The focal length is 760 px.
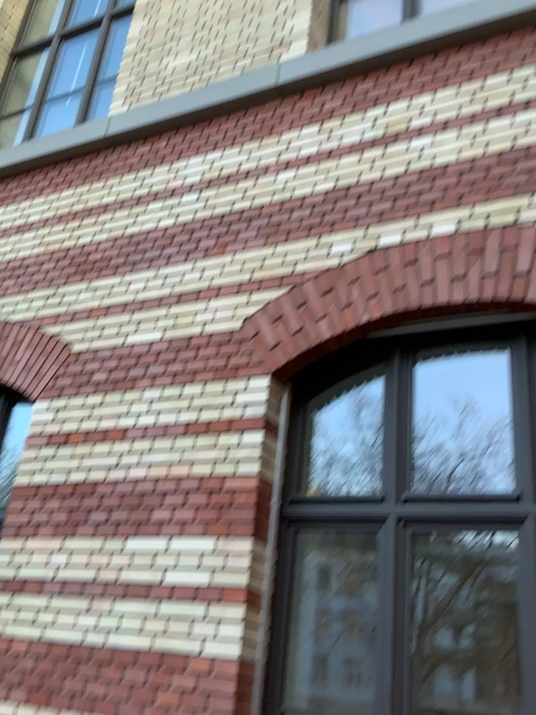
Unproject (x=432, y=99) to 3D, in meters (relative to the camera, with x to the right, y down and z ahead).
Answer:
(0.87, -1.36, 3.97)

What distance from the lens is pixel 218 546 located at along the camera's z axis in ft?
11.3

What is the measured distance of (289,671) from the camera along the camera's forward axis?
3408 millimetres

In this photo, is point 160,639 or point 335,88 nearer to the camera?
point 160,639

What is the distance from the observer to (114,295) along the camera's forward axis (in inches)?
176

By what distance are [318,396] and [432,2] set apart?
8.32ft

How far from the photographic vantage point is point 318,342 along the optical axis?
3.67m

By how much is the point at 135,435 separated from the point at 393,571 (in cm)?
148

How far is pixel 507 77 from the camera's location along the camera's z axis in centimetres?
379

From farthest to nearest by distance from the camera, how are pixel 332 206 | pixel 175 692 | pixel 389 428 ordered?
pixel 332 206 > pixel 389 428 > pixel 175 692

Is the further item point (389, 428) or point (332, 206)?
point (332, 206)

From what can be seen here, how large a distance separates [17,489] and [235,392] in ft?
4.41

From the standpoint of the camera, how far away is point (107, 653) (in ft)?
11.3

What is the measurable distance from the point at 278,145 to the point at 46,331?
1.79 m

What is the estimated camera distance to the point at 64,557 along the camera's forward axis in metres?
3.80

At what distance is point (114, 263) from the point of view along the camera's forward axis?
4609 mm

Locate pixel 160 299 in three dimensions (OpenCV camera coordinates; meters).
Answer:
(-0.61, -0.33, 4.27)

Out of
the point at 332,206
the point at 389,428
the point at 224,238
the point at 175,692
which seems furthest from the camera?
the point at 224,238

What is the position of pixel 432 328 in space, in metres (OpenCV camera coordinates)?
(0.77, -0.14, 3.57)

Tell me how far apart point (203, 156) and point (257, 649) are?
9.32 feet

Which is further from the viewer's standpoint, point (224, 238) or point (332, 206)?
point (224, 238)

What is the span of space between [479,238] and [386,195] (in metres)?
0.56

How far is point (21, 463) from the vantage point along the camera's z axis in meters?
4.16
